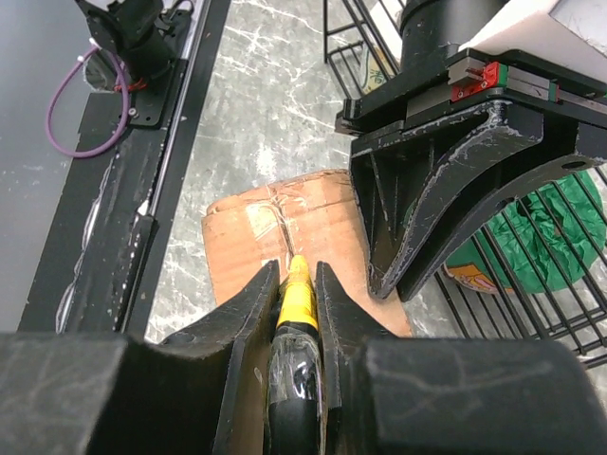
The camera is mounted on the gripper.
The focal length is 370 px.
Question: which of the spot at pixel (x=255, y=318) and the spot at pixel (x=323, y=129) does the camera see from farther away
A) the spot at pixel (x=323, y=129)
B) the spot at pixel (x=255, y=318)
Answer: A) the spot at pixel (x=323, y=129)

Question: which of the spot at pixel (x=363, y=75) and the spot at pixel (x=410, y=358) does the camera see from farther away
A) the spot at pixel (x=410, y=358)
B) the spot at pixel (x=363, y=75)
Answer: B) the spot at pixel (x=363, y=75)

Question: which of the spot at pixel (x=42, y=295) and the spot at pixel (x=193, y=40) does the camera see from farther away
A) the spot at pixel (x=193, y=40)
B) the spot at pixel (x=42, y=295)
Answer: A) the spot at pixel (x=193, y=40)

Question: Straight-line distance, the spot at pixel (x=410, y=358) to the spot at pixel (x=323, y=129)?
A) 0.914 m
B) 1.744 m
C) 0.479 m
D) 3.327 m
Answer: C) 0.479 m

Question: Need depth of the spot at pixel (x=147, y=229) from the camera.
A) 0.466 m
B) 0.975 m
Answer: A) 0.466 m

